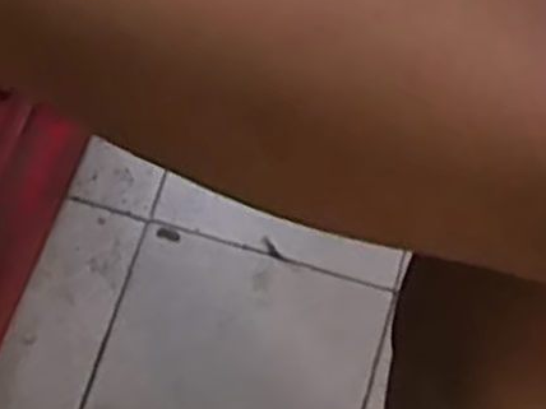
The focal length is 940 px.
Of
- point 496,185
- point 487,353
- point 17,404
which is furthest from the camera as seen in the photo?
point 17,404

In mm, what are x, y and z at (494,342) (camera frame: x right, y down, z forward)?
(45, 28, 198)

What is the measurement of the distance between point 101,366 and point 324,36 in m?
0.586

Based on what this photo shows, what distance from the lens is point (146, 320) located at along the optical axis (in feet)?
2.386

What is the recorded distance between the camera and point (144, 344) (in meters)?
0.716

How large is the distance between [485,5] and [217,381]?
58.1 centimetres

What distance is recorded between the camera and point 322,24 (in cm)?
16.7

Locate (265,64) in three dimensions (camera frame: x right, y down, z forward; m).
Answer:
(-0.001, -0.025, 0.169)

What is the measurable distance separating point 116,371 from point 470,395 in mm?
538

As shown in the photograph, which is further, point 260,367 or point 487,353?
point 260,367

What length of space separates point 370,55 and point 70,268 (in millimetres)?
614

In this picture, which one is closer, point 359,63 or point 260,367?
point 359,63

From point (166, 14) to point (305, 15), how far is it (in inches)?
1.05

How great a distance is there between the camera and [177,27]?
17.4 centimetres

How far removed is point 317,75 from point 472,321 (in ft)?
0.233

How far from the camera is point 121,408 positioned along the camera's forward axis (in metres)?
0.704

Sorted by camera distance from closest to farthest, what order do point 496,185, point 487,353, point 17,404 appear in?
1. point 496,185
2. point 487,353
3. point 17,404

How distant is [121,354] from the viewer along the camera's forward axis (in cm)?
71.3

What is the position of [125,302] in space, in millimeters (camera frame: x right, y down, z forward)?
(-116, 77, 736)

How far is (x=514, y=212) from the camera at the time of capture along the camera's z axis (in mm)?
160

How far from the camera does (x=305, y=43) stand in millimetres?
167

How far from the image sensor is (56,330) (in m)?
0.722
